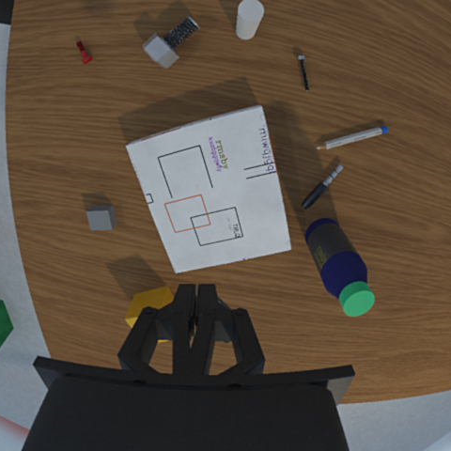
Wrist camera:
My fingers need to get to the point at (x=67, y=128). Left or right, up or down, forward or back, by how much each in cm? Count right and down and forward as positive. [-16.2, -8.5, 17.9]
What translation, sideways and vertical only, points the jaws at the pencil in cm? Use signs: + is right and down. [15.7, -7.7]
How far away is the cylinder from the hand's fingertips in cm? 19.2
Up-down offset from the TCP line to the plug, per the wrist camera in cm? Use signs: + is down. -1.7
How much farther forward along the tool axis is the plug than the fingertips in cm? 15.8
Tell me how far the end effector's fingertips are from the block near (x=101, y=217). Report lengths in cm. 20.8
The gripper must shift which way to line up with the bolt near (x=303, y=70), left or right? right
In the gripper's own coordinates, how far up or down is the bolt near (x=303, y=70) from its approach axis in cm? Positive means down. -14.1
